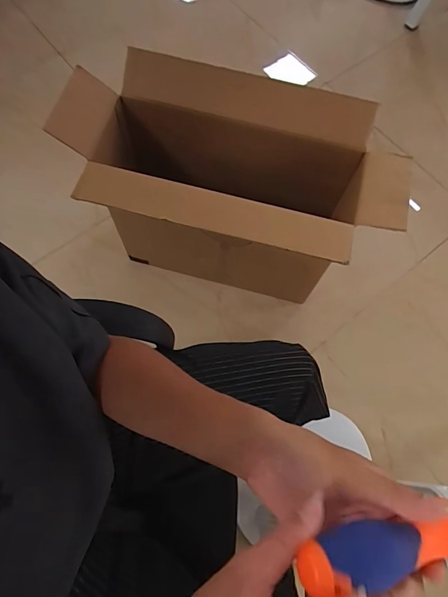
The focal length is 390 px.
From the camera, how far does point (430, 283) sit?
1343 millimetres

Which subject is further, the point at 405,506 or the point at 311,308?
the point at 311,308

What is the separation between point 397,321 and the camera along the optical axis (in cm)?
130.2

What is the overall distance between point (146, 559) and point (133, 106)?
0.901 meters

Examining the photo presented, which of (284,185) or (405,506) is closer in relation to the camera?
(405,506)

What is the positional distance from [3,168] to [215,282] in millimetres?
908

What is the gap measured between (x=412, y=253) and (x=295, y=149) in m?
0.669

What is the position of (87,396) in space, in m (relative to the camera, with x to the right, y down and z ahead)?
(-0.133, 0.095, 0.376)

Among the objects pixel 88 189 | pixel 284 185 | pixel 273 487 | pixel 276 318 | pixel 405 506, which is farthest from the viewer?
pixel 276 318

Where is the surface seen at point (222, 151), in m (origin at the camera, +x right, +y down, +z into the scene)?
(-0.004, -0.371, 0.979)

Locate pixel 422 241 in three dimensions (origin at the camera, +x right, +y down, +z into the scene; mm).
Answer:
(711, -204, 1392)

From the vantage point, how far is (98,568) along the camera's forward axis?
48.7cm

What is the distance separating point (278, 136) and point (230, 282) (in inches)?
19.67

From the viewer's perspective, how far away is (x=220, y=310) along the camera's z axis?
1.342m

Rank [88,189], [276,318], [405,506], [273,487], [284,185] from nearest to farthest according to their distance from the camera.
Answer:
[405,506]
[273,487]
[88,189]
[284,185]
[276,318]

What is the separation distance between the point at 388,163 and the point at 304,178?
19.8cm

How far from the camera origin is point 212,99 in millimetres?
989

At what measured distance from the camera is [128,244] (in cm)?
123.8

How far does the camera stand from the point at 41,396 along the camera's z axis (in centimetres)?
33.3

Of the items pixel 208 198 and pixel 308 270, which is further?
pixel 308 270

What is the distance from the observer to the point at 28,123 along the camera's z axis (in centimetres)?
145.0

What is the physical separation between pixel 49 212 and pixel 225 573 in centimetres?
141.0

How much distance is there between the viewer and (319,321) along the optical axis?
4.290ft
